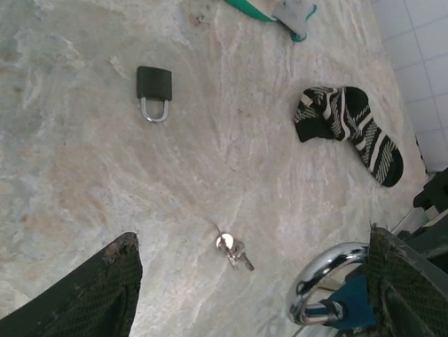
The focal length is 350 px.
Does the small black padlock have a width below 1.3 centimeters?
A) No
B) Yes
A
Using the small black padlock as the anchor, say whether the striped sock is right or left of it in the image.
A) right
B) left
A
